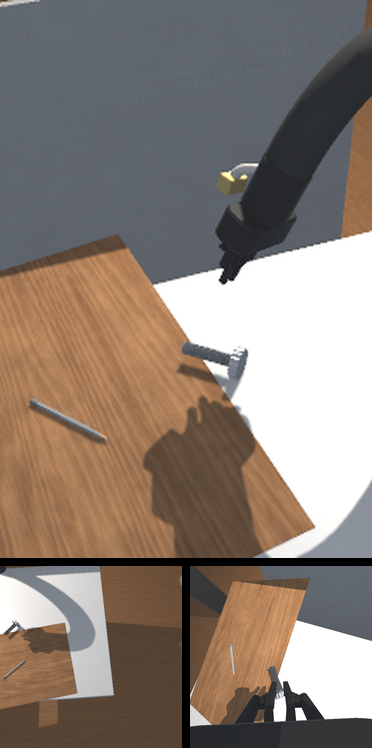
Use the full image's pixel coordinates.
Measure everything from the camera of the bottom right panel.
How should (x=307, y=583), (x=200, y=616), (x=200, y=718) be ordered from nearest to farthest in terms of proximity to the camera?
(x=307, y=583) < (x=200, y=718) < (x=200, y=616)

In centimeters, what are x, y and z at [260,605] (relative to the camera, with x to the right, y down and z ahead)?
(-8.7, -22.0, 32.0)

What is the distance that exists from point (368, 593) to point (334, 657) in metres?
0.372

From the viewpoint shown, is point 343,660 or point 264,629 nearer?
point 343,660

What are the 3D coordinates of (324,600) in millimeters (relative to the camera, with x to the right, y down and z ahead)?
(257, -334, 442)

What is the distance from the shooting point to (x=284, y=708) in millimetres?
239

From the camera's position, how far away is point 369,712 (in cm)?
18.0

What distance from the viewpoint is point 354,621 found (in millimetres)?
481

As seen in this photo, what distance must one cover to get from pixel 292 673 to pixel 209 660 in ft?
1.353

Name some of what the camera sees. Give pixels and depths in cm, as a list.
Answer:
- pencil (232, 659): 32.0 cm
- bolt (278, 684): 22.5 cm

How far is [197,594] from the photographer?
1.048m

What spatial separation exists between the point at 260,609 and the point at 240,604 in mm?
128

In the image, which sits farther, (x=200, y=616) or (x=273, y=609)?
(x=200, y=616)

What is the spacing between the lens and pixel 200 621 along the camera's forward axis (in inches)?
67.99

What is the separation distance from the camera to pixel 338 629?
0.624 m

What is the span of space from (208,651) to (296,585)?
50.8 cm

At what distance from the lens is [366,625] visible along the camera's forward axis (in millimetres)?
471

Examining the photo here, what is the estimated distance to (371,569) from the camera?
259mm
